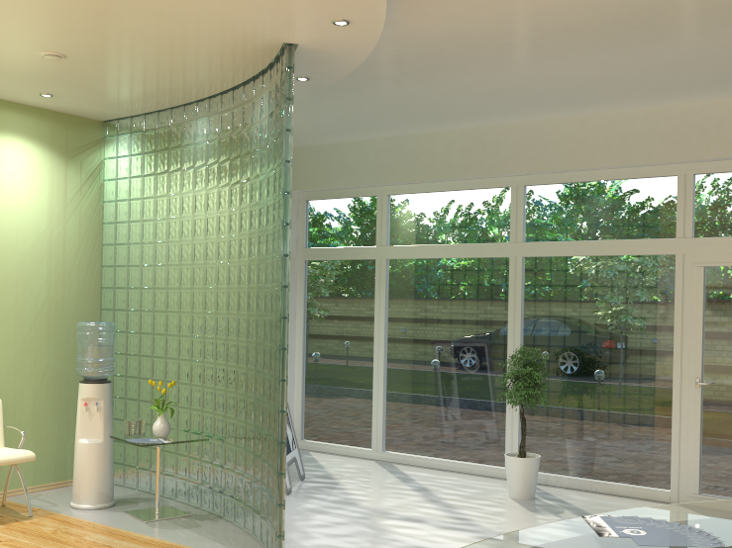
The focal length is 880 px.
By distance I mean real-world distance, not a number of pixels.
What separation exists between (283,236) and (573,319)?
12.1 feet

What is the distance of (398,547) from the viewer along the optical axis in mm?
6072

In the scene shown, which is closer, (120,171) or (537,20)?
(537,20)

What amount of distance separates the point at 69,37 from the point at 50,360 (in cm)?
325

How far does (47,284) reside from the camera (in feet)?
25.6

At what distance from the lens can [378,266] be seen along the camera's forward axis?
9.62 metres

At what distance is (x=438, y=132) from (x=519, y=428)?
3.13m

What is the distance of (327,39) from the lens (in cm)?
555

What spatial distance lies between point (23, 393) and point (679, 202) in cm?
594

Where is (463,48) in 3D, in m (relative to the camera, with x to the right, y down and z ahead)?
(0.68, -1.57, 6.19)

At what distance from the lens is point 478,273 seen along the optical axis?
29.2 ft

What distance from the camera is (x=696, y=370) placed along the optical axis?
296 inches

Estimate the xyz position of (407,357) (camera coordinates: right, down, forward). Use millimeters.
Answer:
(447, 897, 9369)

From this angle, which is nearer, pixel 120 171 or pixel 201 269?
pixel 201 269

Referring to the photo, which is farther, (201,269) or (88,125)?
(88,125)

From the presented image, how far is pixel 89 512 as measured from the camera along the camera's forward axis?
274 inches

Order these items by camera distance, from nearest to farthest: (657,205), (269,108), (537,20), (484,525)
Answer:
1. (537,20)
2. (269,108)
3. (484,525)
4. (657,205)

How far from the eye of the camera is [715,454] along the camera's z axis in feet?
24.3

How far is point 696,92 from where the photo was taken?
7.20m

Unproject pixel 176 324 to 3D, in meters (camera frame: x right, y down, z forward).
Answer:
(-1.60, 0.43, 7.48)

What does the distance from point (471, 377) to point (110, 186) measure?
3.96 meters

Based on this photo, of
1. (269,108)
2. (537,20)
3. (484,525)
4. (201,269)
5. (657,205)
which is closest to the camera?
(537,20)

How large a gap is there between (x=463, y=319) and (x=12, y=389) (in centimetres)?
429
